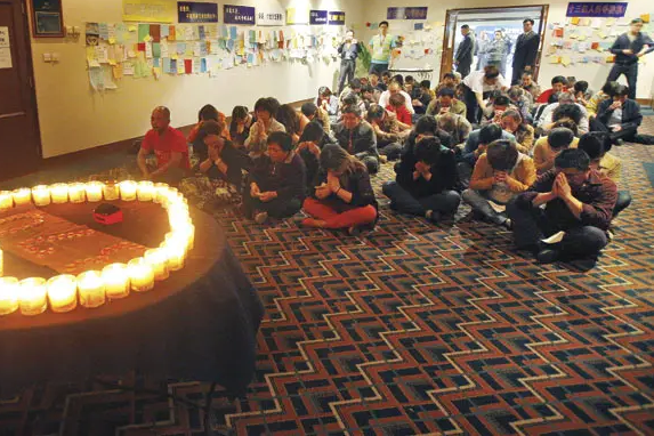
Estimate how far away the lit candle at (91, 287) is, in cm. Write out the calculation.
Edges: (91, 270), (91, 308)
True span ≈ 12.5 cm
Span in pixels = 308 - 270 = 38 px
Focal length ≈ 490 px
Distance from the camera = focal length * true span / span in pixels = 490 * 12.5 / 38 = 161.2 cm
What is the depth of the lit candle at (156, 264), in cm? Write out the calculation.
Edges: (151, 248), (166, 279)
True span ≈ 12.4 cm
Span in pixels = sqrt((166 - 151)^2 + (279 - 248)^2) = 34 px
Distance from the camera = focal length * true span / span in pixels = 490 * 12.4 / 34 = 178.7 cm
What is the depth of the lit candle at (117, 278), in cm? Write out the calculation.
Edges: (115, 263), (115, 299)
True span ≈ 12.3 cm
Span in pixels = 299 - 263 = 36 px
Distance from the camera = focal length * true span / span in pixels = 490 * 12.3 / 36 = 167.4 cm
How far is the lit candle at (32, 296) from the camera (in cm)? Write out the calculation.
Edges: (32, 277), (32, 315)
True span ≈ 12.3 cm
Span in pixels = 315 - 277 = 38 px
Distance from the camera = focal length * true span / span in pixels = 490 * 12.3 / 38 = 158.6 cm
